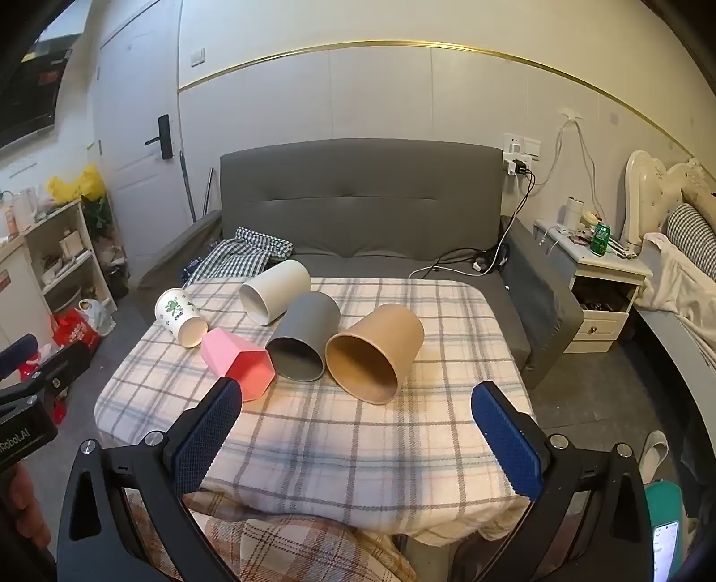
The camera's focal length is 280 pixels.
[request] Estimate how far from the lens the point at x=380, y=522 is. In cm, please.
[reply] 17.8 centimeters.
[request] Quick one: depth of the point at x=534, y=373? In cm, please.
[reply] 66.0 centimeters.
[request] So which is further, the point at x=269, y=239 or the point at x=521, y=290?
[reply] The point at x=269, y=239.
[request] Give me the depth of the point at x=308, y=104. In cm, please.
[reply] 89.0 centimeters.
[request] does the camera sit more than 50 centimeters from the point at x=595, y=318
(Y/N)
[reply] Y.
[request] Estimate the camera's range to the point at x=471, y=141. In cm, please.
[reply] 88.0 centimeters.
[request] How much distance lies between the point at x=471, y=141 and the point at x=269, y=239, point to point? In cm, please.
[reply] 89.7 centimeters.
